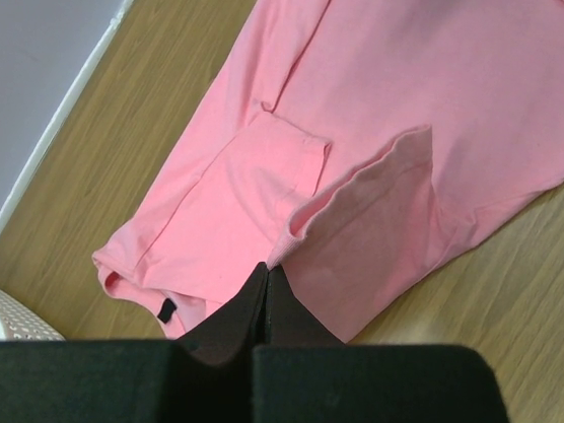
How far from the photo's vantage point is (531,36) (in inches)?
11.21

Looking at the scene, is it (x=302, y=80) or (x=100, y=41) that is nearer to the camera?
(x=302, y=80)

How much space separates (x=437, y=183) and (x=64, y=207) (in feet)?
1.525

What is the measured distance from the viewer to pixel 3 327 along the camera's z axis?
36.4cm

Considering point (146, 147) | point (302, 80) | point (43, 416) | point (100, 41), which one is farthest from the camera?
point (100, 41)

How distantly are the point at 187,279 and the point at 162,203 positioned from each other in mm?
91

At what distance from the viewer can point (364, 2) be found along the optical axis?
36.6 centimetres

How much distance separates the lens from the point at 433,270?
0.272 metres

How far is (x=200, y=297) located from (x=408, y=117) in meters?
0.235

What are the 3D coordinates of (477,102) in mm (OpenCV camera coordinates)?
(143, -80, 290)

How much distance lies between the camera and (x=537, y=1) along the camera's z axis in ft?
0.950

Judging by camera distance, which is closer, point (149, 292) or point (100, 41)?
point (149, 292)

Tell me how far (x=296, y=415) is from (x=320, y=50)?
15.18 inches

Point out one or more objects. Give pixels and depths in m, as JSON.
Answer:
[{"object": "small dark label", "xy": [166, 311], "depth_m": 0.376}]

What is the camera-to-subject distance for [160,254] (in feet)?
1.293

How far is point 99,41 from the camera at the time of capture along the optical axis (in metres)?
0.608

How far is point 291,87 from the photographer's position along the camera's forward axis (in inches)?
14.99

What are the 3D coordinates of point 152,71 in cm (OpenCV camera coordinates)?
(-16.4, -17.7, 50.7)
